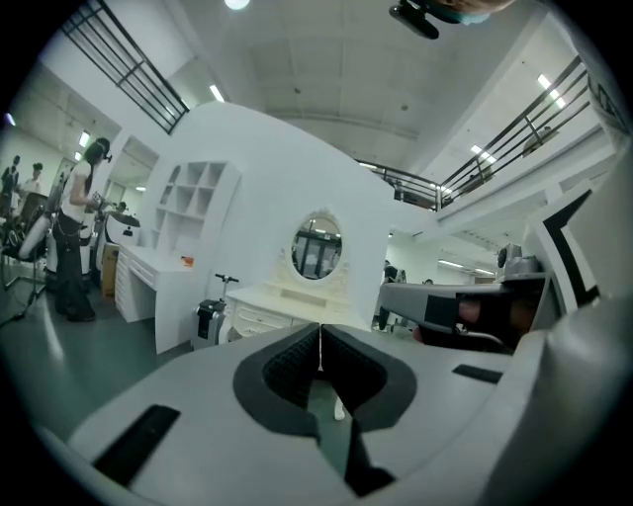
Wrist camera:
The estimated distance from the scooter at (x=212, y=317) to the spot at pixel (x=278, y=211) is 1.08 metres.
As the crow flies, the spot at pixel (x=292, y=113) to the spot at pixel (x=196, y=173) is 4.71 metres.
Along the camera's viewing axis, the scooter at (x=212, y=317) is 0.94 metres out.
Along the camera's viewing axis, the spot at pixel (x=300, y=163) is 1.47 metres out.
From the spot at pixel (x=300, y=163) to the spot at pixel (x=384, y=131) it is 4.77 metres.
